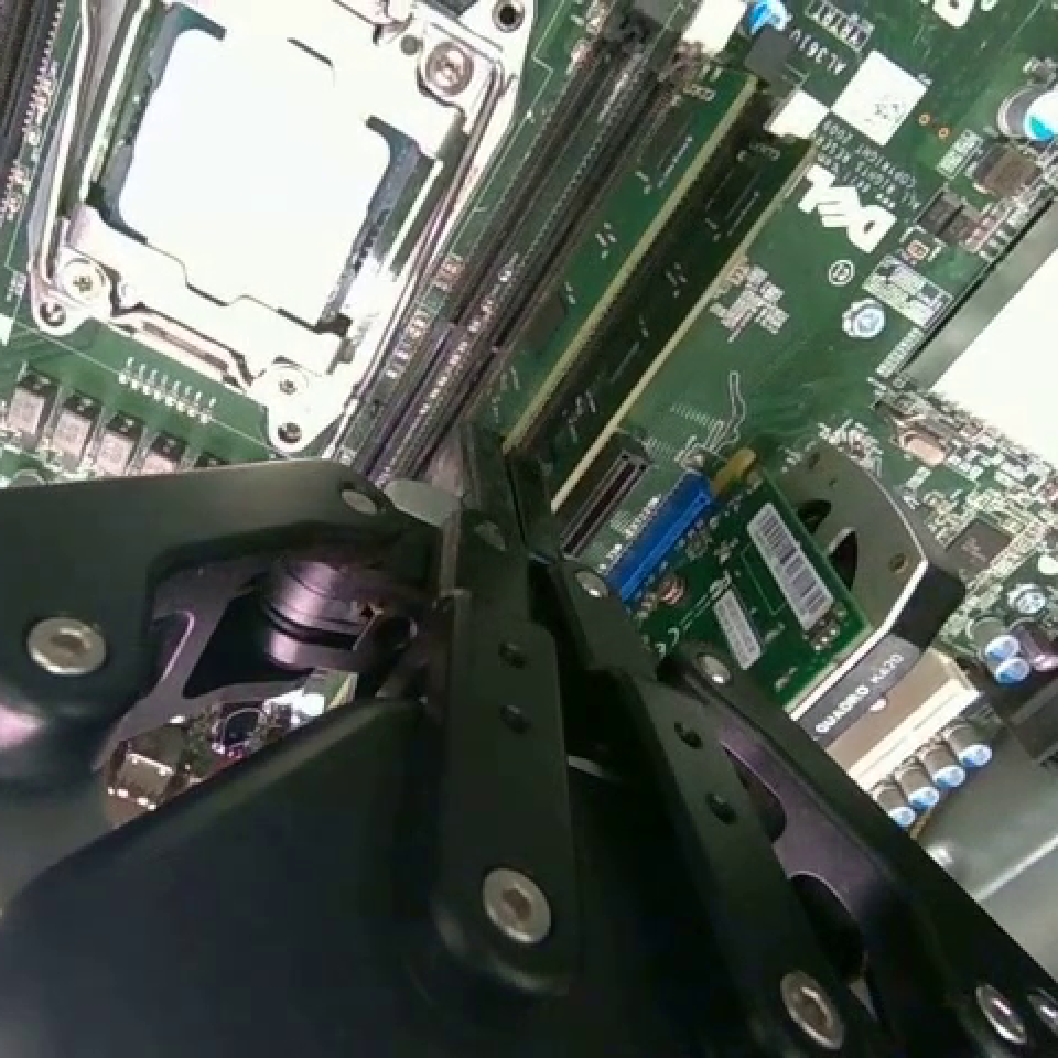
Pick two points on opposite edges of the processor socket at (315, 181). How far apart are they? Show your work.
True size ≈ 6.7 cm
Edges: (114, 77), (439, 245)
Size in pixels = √((439 - 114)² + (245 - 77)²) = 366 px
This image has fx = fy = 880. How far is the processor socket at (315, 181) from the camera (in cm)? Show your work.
Depth = focal length × true size / size in pixels = 880 × 6.7 / 366 = 16.1 cm
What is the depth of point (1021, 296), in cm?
16.5
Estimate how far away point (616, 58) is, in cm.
15.6
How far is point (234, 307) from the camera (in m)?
0.178
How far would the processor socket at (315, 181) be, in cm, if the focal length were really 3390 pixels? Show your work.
Depth = focal length × true size / size in pixels = 3390 × 6.7 / 366 = 62.1 cm
